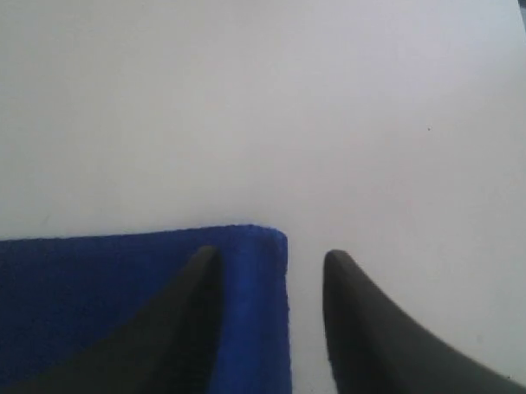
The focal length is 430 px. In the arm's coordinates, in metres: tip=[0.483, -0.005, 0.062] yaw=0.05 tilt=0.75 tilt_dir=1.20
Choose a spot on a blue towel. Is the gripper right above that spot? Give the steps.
Blue towel: at (67, 290)
Where the gripper would land: (221, 287)
Error right in the image ~ -0.054 m
Error up in the image ~ -0.002 m
Image right, in the arm's axes = (cos(yaw), sin(yaw)) = (cos(0.05), sin(0.05)) = (0.999, 0.050)
Image up, in the arm's axes = (-sin(yaw), cos(yaw)) = (-0.050, 0.999)
Move = error right * image right + error up * image up = -0.054 * (0.999, 0.050) + (-0.002) * (-0.050, 0.999) = (-0.054, -0.005) m
New position = tip + move = (0.483, -0.005) + (-0.054, -0.005) = (0.429, -0.010) m
Length of the move = sqrt((-0.054)**2 + (-0.005)**2) = 0.054 m
Lined up (within 0.02 m)? 0.054 >= 0.02, so no
